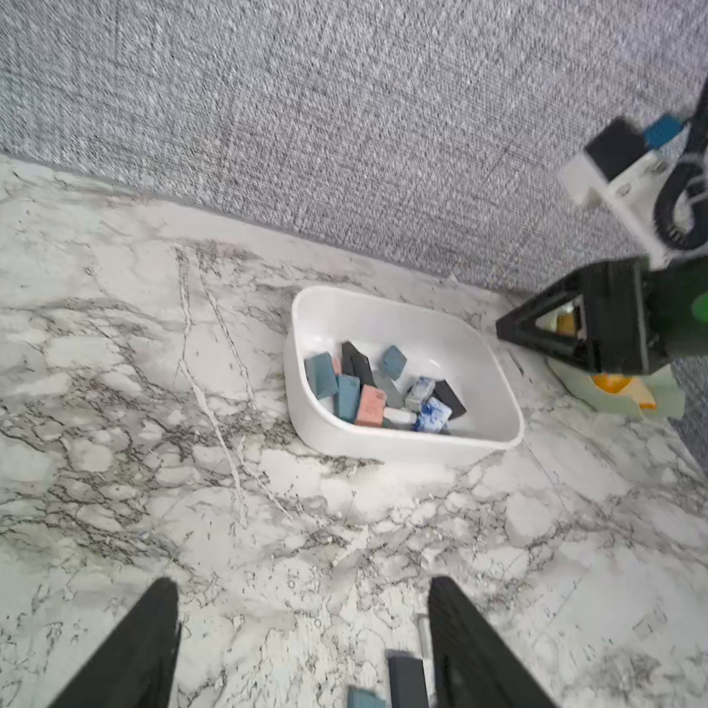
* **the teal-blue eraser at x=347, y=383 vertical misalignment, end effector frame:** down by 122 millimeters
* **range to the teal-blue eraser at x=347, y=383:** 417 millimeters
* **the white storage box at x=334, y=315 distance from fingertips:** 370 millimeters
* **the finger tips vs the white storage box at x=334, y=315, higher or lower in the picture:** lower
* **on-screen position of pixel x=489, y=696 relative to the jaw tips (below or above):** below
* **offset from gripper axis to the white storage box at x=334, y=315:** right by 43 millimeters, down by 78 millimeters
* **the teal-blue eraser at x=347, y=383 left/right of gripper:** right
